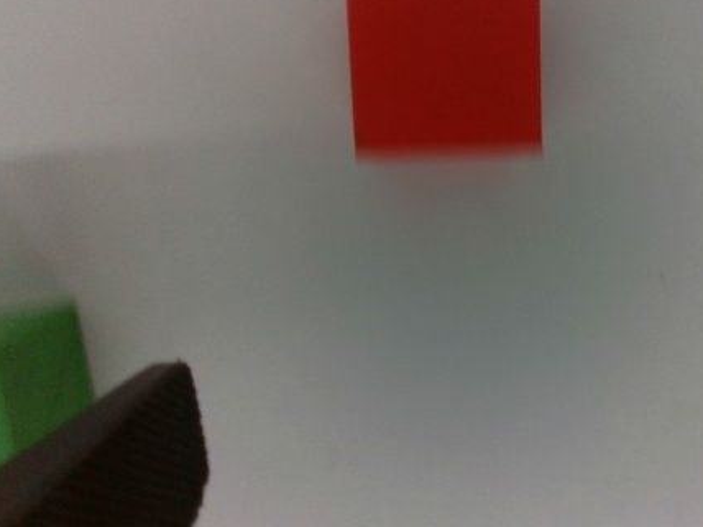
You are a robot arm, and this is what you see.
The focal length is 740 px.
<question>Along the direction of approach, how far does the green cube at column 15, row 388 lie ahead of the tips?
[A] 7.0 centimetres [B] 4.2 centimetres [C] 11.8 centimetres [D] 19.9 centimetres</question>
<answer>[A] 7.0 centimetres</answer>
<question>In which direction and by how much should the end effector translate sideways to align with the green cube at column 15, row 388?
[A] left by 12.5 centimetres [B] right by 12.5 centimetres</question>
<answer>[A] left by 12.5 centimetres</answer>
